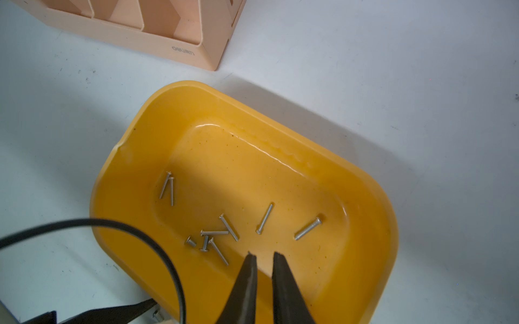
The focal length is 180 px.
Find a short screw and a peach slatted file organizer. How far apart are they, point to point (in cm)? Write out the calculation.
Short screw: at (300, 234), depth ~ 19.3 cm
Peach slatted file organizer: at (182, 30), depth ~ 26.2 cm
Offset across the image ~ 29.2 cm
Depth offset = 26.2 - 19.3 = 6.9 cm
Total distance = sqrt(offset across the image**2 + depth offset**2) = sqrt(29.2**2 + 6.9**2) = 30.0 cm
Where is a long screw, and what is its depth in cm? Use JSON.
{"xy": [263, 220], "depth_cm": 20.1}
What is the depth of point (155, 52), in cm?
25.3
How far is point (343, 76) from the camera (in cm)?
22.3
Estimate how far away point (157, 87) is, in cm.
25.5
